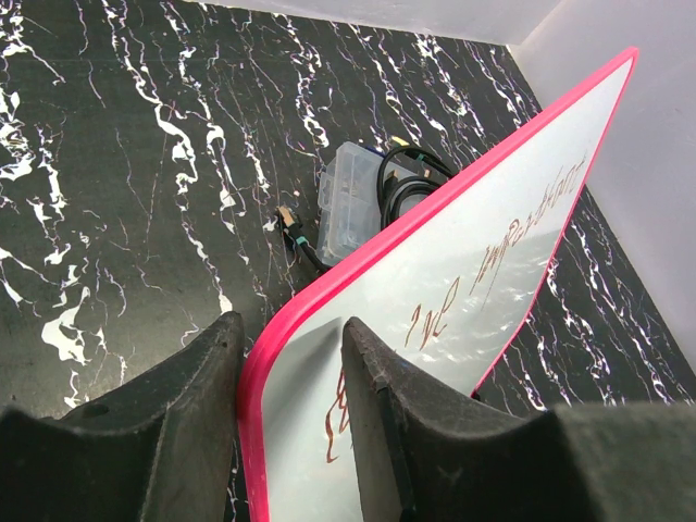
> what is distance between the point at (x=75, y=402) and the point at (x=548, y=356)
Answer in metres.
0.530 metres.
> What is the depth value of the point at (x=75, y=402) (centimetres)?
30.0 centimetres.
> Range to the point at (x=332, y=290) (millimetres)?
135 millimetres.
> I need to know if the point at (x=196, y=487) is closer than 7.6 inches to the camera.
Yes.
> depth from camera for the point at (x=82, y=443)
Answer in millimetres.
41 millimetres.
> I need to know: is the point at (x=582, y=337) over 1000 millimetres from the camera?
No.
